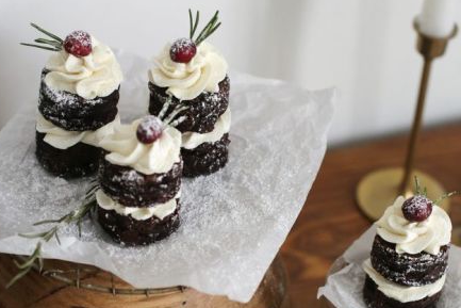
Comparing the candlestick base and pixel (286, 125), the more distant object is the candlestick base.
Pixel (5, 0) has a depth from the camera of 110.3 centimeters.
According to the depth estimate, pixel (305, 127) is 105.3 centimeters from the camera.
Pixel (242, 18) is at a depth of 119.9 centimeters.
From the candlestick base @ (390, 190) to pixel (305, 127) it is 23.0 centimeters.
